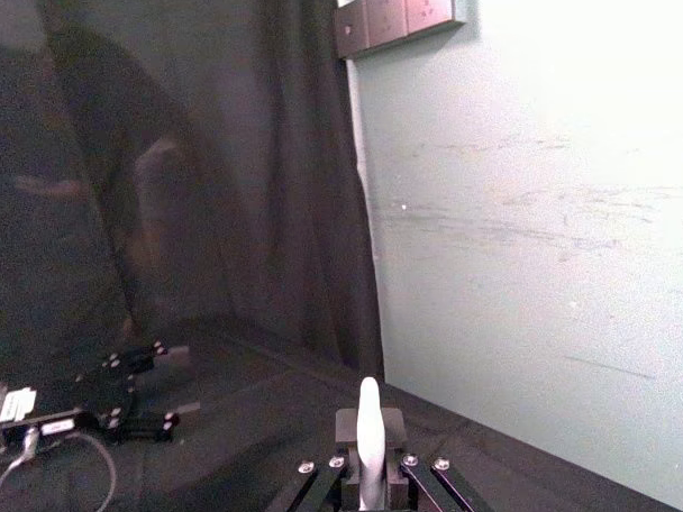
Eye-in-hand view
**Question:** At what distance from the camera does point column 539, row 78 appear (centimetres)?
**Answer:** 64.1 centimetres

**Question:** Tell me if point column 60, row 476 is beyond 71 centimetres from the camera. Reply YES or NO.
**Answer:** NO

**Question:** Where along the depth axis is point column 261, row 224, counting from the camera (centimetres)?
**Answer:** 90.9 centimetres

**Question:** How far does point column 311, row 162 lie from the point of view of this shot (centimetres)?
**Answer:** 90.2 centimetres

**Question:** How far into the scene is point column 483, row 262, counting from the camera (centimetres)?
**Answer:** 78.2 centimetres

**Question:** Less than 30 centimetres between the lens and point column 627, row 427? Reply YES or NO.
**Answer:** NO

